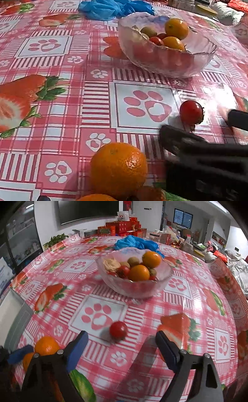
<question>Work out how far the tomato located at x=191, y=112 is from the camera's viewpoint.
A) 12 cm B) 17 cm C) 26 cm</question>
<answer>B)</answer>
<question>dist the tomato located at x=191, y=112 to point x=135, y=73?
A) 9 cm B) 5 cm C) 3 cm D) 15 cm</question>
<answer>A)</answer>
<question>how much deeper in the frame is point x=71, y=66 than point x=212, y=166
A) 14 cm B) 9 cm</question>
<answer>A)</answer>
<question>What's the camera depth reading for point x=113, y=96?
A) 66 cm B) 36 cm C) 11 cm D) 19 cm</question>
<answer>D)</answer>
<question>I need to know: is point x=116, y=91 over 45 cm from the camera?
A) No B) Yes</question>
<answer>A)</answer>
<question>Which of these two is further from the camera: point x=135, y=73, point x=73, y=13?
A) point x=135, y=73 B) point x=73, y=13</question>
<answer>B)</answer>
<question>Is the gap between the camera and point x=179, y=187 smaller than 5 cm?
A) Yes B) No</question>
<answer>B)</answer>
